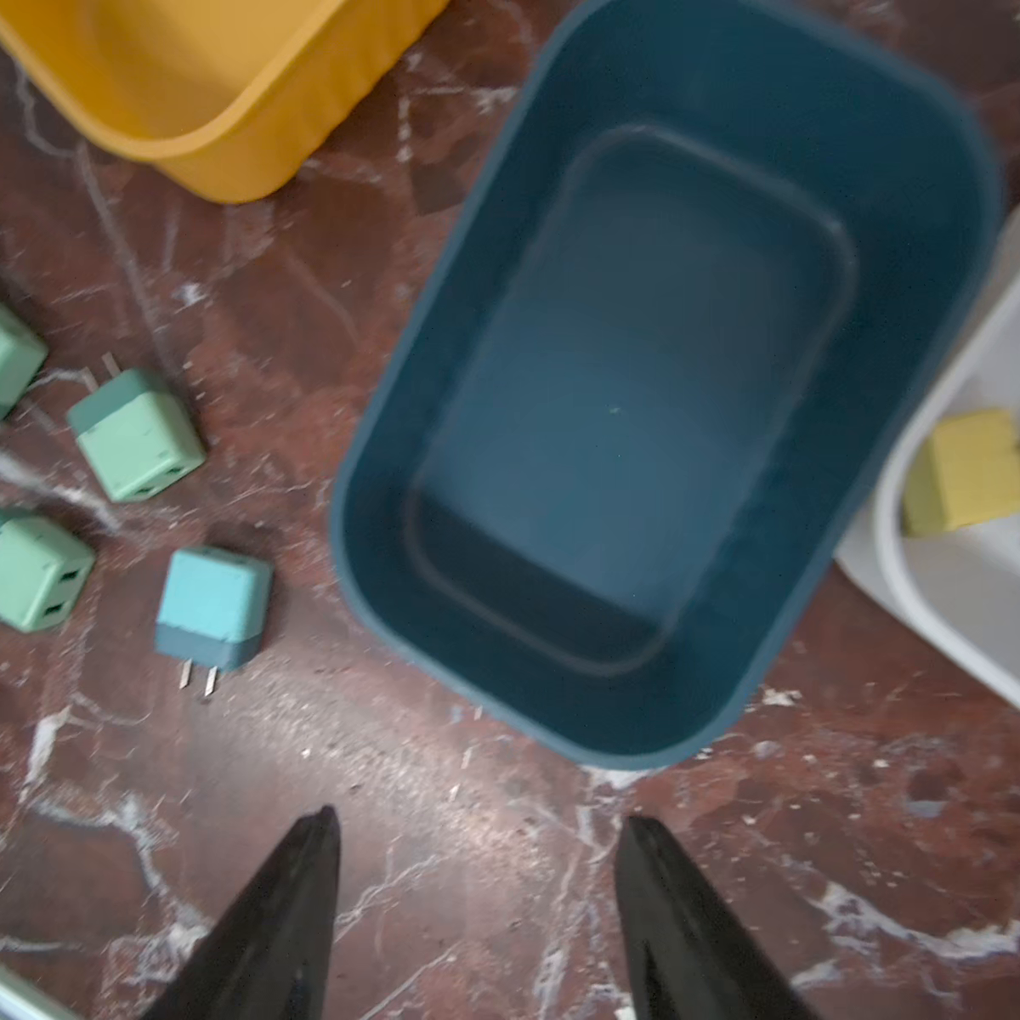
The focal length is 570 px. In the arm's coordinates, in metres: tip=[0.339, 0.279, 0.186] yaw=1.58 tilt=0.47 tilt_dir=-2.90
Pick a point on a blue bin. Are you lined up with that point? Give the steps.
Blue bin: at (688, 316)
Where the gripper would land: (520, 628)
Offset right in the picture ≈ 0.073 m
Offset up in the picture ≈ 0.131 m
Picture right, in the arm's axes = (cos(yaw), sin(yaw)) = (cos(1.58), sin(1.58)) = (-0.009, 1.000)
Picture up, in the arm's axes = (-sin(yaw), cos(yaw)) = (-1.000, -0.009)
Move = offset right × picture right + offset up × picture up = 0.073 × (-0.009, 1.000) + 0.131 × (-1.000, -0.009) = (-0.132, 0.072) m
Target = tip + move = (0.339, 0.279) + (-0.132, 0.072) = (0.207, 0.351) m
Distance to move = √((-0.132)² + 0.072²) = 0.150 m
Lined up (within 0.02 m)? 0.150 ≥ 0.02, so no
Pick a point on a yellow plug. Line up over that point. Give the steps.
Yellow plug: at (966, 479)
Where the gripper would land: (520, 628)
Offset right in the picture ≈ 0.173 m
Offset up in the picture ≈ 0.062 m
Picture right, in the arm's axes = (cos(yaw), sin(yaw)) = (cos(1.58), sin(1.58)) = (-0.009, 1.000)
Picture up, in the arm's axes = (-sin(yaw), cos(yaw)) = (-1.000, -0.009)
Move = offset right × picture right + offset up × picture up = 0.173 × (-0.009, 1.000) + 0.062 × (-1.000, -0.009) = (-0.064, 0.172) m
Target = tip + move = (0.339, 0.279) + (-0.064, 0.172) = (0.275, 0.451) m
Distance to move = √((-0.064)² + 0.172²) = 0.184 m
Lined up already (within 0.02 m)? 0.184 ≥ 0.02, so no
